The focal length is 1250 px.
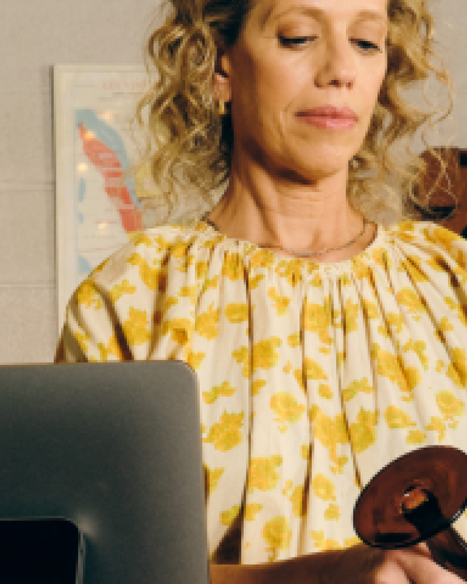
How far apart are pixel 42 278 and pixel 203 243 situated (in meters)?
1.29

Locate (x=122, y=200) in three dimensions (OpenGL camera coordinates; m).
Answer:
(-0.24, 0.19, -2.70)

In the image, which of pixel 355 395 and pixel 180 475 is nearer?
pixel 180 475

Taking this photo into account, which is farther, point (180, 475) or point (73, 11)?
point (73, 11)

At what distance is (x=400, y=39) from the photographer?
1.56m

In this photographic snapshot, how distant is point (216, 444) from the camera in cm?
129

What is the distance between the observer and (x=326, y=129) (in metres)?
1.41

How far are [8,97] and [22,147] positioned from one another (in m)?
0.11

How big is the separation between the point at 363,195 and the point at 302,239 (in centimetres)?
23

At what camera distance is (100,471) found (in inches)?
33.0

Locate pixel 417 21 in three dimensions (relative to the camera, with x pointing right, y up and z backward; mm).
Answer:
(226, 332, -1589)

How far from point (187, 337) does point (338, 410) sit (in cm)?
18

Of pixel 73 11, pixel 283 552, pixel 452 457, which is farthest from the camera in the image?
pixel 73 11

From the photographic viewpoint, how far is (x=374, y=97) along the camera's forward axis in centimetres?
144

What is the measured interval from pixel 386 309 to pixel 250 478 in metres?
0.26

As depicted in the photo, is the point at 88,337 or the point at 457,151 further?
the point at 457,151

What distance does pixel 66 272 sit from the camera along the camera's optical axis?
267 cm

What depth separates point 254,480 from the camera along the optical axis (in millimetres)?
1257

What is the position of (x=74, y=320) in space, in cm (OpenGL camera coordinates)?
(-17, -3, -135)

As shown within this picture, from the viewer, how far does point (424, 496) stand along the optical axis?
0.74 metres

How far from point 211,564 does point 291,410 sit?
196 millimetres

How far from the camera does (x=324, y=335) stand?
4.49 ft

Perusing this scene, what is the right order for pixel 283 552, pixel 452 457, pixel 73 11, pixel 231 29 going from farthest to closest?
1. pixel 73 11
2. pixel 231 29
3. pixel 283 552
4. pixel 452 457
